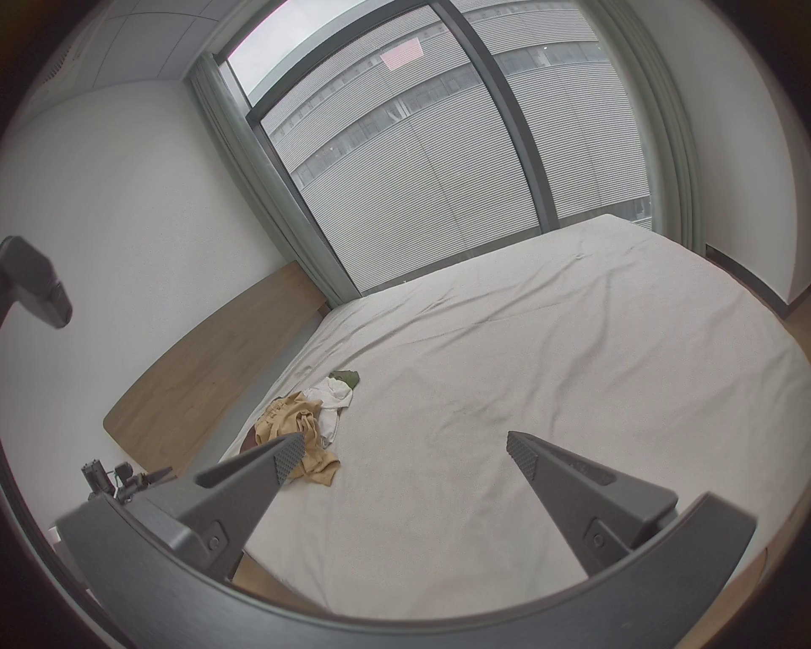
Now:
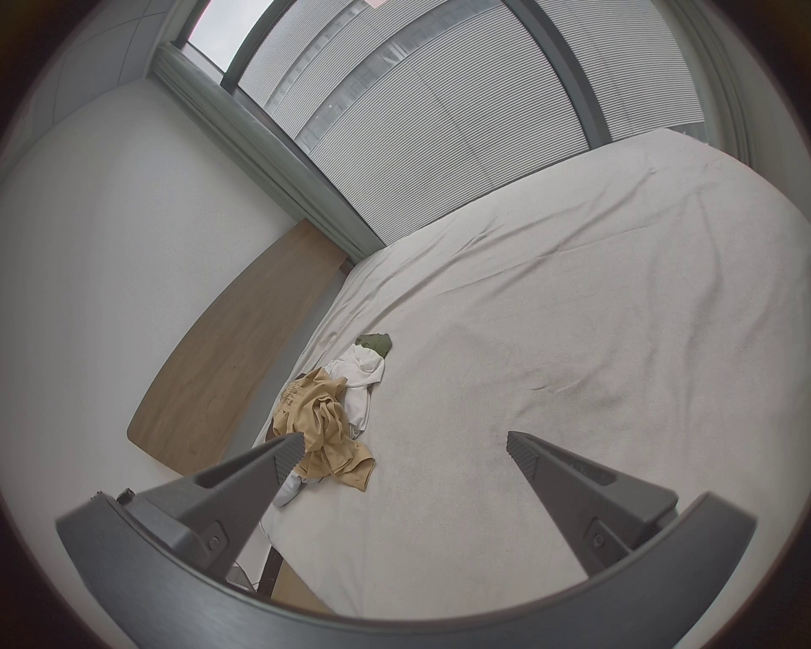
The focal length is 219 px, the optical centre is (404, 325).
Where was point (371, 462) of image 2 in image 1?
[337, 463]
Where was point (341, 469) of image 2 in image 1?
[312, 469]
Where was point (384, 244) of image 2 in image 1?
[360, 294]
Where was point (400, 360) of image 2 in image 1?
[365, 391]
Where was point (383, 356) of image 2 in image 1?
[352, 388]
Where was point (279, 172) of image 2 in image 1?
[281, 216]
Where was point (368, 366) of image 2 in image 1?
[339, 394]
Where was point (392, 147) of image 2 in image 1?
[379, 214]
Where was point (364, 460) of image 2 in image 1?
[331, 462]
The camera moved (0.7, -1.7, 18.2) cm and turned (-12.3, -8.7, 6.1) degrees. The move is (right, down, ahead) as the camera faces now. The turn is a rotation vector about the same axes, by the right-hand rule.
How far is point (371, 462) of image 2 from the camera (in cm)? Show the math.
Same point in image 1: (337, 463)
Lens distortion: too large to triangulate
Depth ≈ 37.7 cm
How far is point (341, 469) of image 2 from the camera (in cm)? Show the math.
Same point in image 1: (312, 469)
Lens distortion: too large to triangulate
Depth ≈ 38.3 cm
